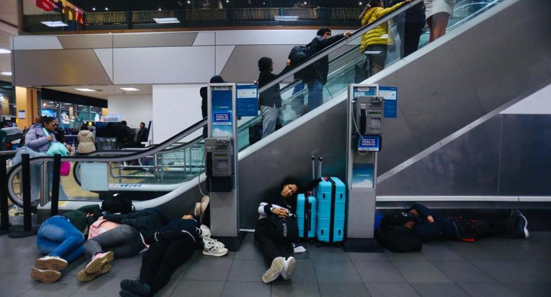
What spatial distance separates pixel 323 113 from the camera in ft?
12.8

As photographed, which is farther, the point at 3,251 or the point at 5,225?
the point at 5,225

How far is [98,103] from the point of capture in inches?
626

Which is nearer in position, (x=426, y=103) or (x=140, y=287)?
(x=140, y=287)

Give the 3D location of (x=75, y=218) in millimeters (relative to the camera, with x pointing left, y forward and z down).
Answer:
(2520, 3451, 880)

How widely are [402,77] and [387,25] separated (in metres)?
0.95

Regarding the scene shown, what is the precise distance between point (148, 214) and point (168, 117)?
6.71m

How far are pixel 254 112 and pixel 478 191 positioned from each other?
11.2 ft

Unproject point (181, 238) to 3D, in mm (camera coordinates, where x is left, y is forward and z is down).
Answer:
(1021, 2994, 978)

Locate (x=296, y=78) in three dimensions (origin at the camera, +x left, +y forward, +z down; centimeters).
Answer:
(-32, 428, -109)

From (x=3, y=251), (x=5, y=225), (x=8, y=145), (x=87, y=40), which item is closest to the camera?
(x=3, y=251)

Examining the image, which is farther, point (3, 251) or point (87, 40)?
point (87, 40)

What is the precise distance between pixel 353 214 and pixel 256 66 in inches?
285

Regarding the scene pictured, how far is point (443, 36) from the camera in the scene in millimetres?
4141

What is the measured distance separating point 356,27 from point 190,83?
252 inches

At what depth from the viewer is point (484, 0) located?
4.32 m

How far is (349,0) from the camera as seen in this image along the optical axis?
10.9m

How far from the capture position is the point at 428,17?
437 cm

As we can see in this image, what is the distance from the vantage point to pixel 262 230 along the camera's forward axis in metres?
3.26

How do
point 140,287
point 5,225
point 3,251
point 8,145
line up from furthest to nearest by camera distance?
1. point 8,145
2. point 5,225
3. point 3,251
4. point 140,287

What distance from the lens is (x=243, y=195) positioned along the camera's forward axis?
3.89m

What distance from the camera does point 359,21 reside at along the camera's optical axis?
10.4 metres

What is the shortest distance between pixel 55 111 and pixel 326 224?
2212cm
